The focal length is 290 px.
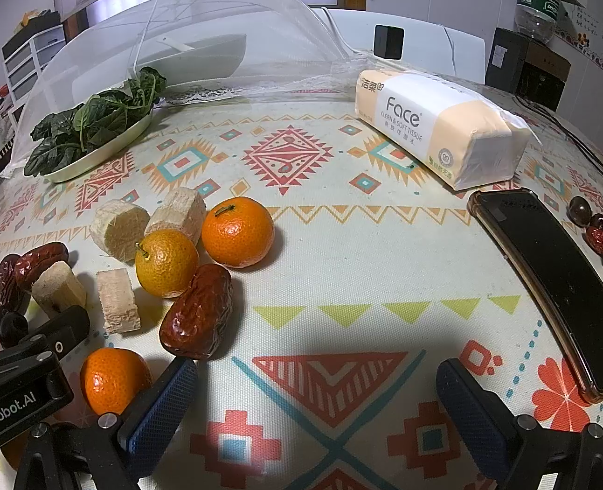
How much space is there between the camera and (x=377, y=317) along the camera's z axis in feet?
0.405

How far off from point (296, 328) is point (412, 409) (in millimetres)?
61

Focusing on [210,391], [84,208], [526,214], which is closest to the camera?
[210,391]

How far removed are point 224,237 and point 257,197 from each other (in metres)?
0.064

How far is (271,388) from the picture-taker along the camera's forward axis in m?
0.104

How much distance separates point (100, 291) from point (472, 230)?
0.692ft

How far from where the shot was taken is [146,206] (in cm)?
18.7

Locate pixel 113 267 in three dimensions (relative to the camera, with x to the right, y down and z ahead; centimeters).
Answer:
(-11.8, 1.1, 15.1)

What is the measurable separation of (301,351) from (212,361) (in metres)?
0.039

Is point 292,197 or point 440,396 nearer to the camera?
point 440,396

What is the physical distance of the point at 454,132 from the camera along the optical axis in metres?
0.156

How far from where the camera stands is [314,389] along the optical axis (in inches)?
4.05

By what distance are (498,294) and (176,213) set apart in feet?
0.577

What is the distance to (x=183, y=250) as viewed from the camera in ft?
0.397

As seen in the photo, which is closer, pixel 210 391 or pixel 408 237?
pixel 210 391

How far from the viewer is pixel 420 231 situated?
0.159 m

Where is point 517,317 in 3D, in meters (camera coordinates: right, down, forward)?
(0.114, 0.035, 0.117)

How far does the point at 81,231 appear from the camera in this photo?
0.178 meters

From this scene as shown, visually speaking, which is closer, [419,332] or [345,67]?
[419,332]

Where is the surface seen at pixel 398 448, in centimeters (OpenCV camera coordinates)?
(3.6, 7.6, 8.3)

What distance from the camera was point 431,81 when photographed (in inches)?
7.45

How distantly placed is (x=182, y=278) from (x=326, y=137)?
178mm

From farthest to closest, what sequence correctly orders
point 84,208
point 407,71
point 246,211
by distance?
point 407,71, point 84,208, point 246,211
